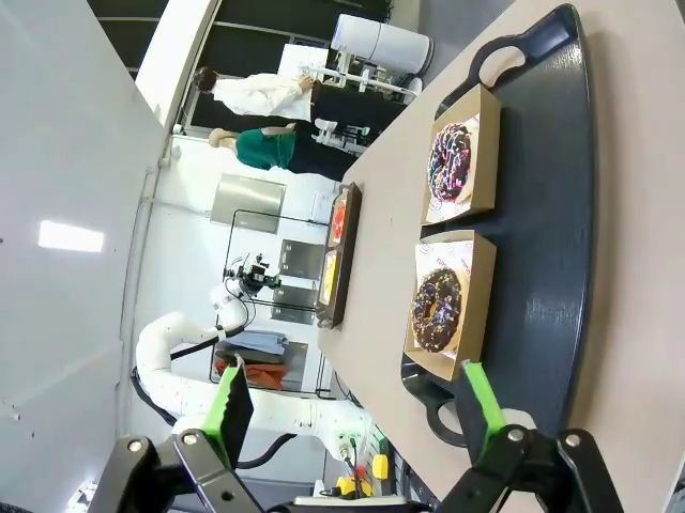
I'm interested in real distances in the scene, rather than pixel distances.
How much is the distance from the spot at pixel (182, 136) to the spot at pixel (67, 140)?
roughly 2.24 meters
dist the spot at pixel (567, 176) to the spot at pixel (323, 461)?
roughly 4.76 meters
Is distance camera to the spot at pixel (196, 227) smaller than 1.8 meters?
nope
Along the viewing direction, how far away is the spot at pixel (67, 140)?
roughly 2.06 meters
